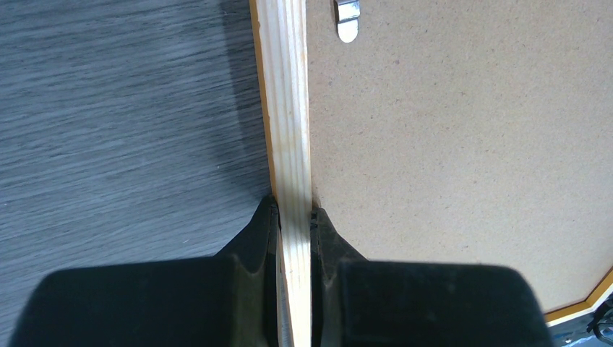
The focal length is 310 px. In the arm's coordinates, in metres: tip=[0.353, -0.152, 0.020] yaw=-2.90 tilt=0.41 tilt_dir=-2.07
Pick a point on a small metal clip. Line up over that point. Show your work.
Small metal clip: at (350, 34)
Spot straight below the gripper: (296, 204)
Offset right in the picture ≈ 0.021 m
Offset up in the picture ≈ 0.077 m
Picture right, in the arm's axes = (cos(yaw), sin(yaw)) = (cos(-2.90), sin(-2.90)) = (-0.971, -0.239)
Picture up, in the arm's axes = (-sin(yaw), cos(yaw)) = (0.239, -0.971)
Move = offset right * picture right + offset up * picture up = 0.021 * (-0.971, -0.239) + 0.077 * (0.239, -0.971) = (-0.002, -0.080) m
Goal = tip + move = (0.353, -0.152) + (-0.002, -0.080) = (0.351, -0.232) m
Distance to move = sqrt((-0.002)^2 + (-0.080)^2) = 0.080 m
Lined up already (within 0.02 m)? 0.080 >= 0.02, so no
